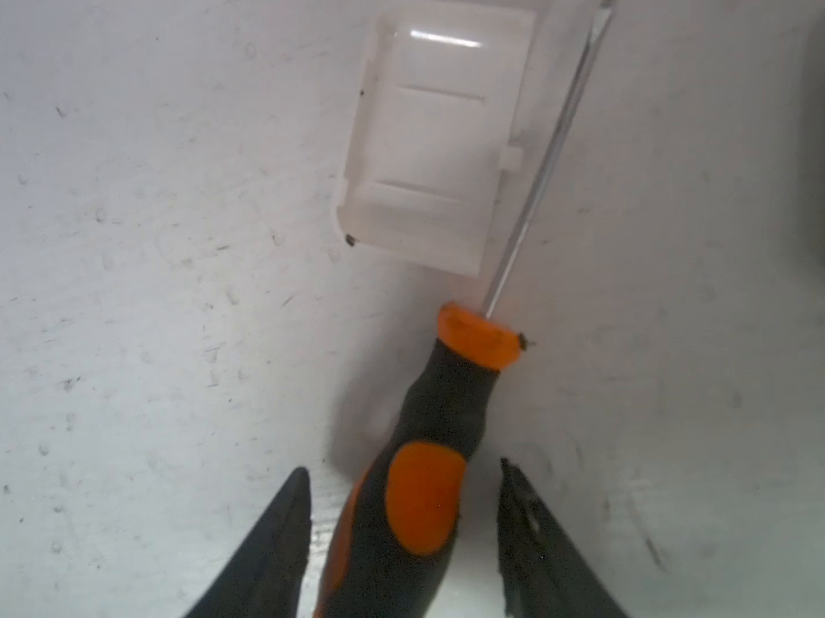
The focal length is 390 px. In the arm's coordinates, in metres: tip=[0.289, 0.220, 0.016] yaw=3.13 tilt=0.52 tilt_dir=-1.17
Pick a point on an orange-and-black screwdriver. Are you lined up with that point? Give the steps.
Orange-and-black screwdriver: at (429, 464)
Where the gripper would land: (401, 486)
Error right in the picture ~ 0.009 m
Error up in the picture ~ 0.011 m
Picture right, in the arm's axes = (cos(yaw), sin(yaw)) = (cos(3.13), sin(3.13)) = (-1.000, 0.012)
Picture up, in the arm's axes = (-sin(yaw), cos(yaw)) = (-0.012, -1.000)
Move = error right * picture right + error up * picture up = 0.009 * (-1.000, 0.012) + 0.011 * (-0.012, -1.000) = (-0.009, -0.011) m
Target = tip + move = (0.289, 0.220) + (-0.009, -0.011) = (0.280, 0.209) m
Distance to move = sqrt((-0.009)**2 + (-0.011)**2) = 0.014 m
Lined up (within 0.02 m)? 0.014 < 0.02, so yes
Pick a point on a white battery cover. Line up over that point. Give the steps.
White battery cover: at (429, 126)
Where the gripper would land: (401, 486)
Error right in the picture ~ 0.006 m
Error up in the picture ~ 0.082 m
Picture right, in the arm's axes = (cos(yaw), sin(yaw)) = (cos(3.13), sin(3.13)) = (-1.000, 0.012)
Picture up, in the arm's axes = (-sin(yaw), cos(yaw)) = (-0.012, -1.000)
Move = error right * picture right + error up * picture up = 0.006 * (-1.000, 0.012) + 0.082 * (-0.012, -1.000) = (-0.007, -0.082) m
Target = tip + move = (0.289, 0.220) + (-0.007, -0.082) = (0.282, 0.138) m
Distance to move = sqrt((-0.007)**2 + (-0.082)**2) = 0.082 m
Lined up to begin with (within 0.02 m)? 0.082 >= 0.02, so no
